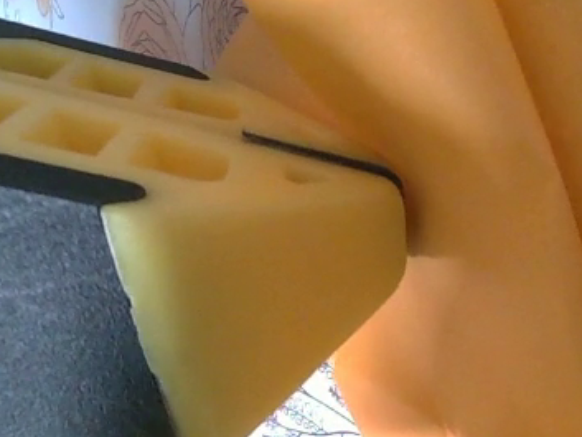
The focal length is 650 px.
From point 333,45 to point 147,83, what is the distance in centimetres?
2.6

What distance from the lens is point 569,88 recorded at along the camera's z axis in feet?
0.219

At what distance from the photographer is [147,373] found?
0.067 metres

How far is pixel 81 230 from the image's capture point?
0.060 meters

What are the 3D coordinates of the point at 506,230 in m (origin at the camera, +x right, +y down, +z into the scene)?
(0.025, 0.001, 0.074)

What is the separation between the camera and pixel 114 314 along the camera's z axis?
6.4 centimetres

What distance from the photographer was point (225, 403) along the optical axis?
0.071m

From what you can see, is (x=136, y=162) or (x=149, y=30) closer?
(x=136, y=162)

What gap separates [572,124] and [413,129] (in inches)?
0.81

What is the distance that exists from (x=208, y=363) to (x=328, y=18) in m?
0.048

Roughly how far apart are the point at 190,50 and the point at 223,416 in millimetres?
85

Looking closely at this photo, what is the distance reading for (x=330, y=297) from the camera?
78 millimetres

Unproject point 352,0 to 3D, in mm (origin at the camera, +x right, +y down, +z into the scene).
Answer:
(8, -27, 84)

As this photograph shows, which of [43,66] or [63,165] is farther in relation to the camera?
[43,66]

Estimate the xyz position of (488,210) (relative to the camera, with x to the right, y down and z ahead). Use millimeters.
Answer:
(24, -1, 75)

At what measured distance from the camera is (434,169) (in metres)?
0.081

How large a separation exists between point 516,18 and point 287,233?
0.113ft

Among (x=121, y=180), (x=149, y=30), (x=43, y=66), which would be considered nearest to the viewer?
(x=121, y=180)

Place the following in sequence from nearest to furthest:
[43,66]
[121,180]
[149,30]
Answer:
[121,180] → [43,66] → [149,30]

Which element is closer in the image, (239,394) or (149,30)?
(239,394)

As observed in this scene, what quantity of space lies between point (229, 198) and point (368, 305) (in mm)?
26

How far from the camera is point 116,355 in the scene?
0.217 feet

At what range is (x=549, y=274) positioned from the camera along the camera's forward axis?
0.230 feet
